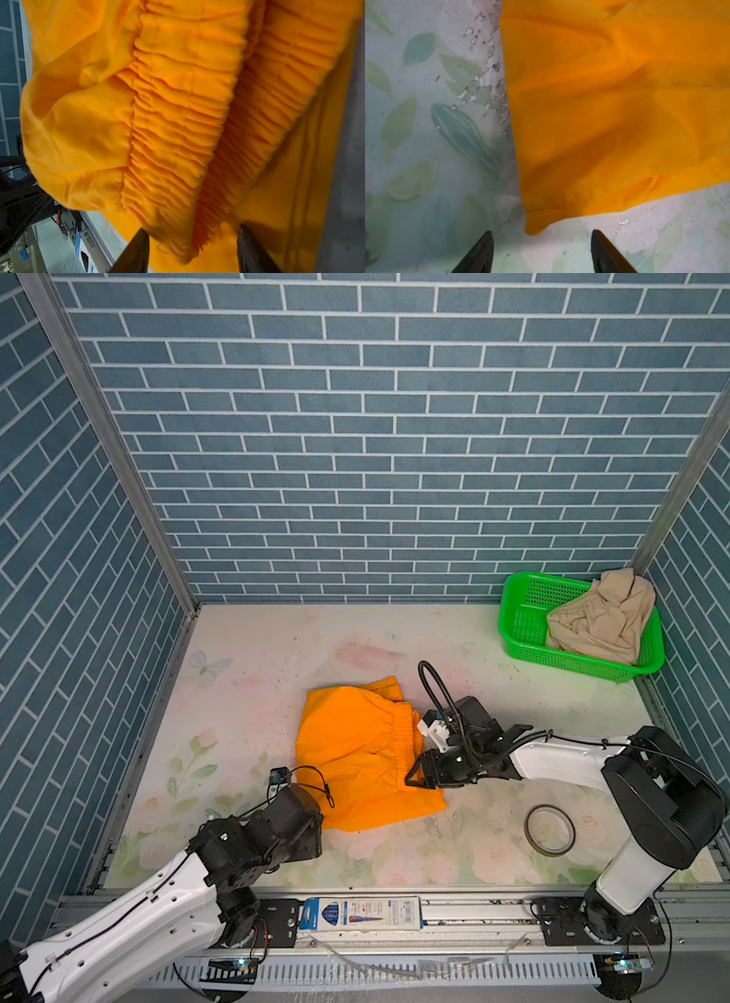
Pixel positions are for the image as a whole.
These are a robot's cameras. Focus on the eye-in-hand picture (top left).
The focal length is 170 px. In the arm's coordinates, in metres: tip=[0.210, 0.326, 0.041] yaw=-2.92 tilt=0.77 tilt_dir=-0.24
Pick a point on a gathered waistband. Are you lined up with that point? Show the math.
Gathered waistband: pixel (179, 134)
Where the gripper would land if it went straight down: (187, 233)
Offset right in the image ≈ 0.011 m, after correcting for the viewing angle (in raw pixels, the point is left of the landing spot)
Offset up in the image ≈ 0.054 m
Image right, in the arm's axes = (cos(yaw), sin(yaw)) = (cos(-2.92), sin(-2.92)) = (-0.976, -0.220)
Image up, in the arm's axes = (-sin(yaw), cos(yaw)) = (0.220, -0.976)
Move = offset right · image right + offset up · image up = 0.011 · (-0.976, -0.220) + 0.054 · (0.220, -0.976) = (0.001, -0.055) m
Target = tip + move = (0.210, 0.326) + (0.001, -0.055) = (0.211, 0.271) m
Distance to move = √(0.001² + (-0.055)²) = 0.055 m
Lined up (within 0.02 m)? 0.055 ≥ 0.02, so no
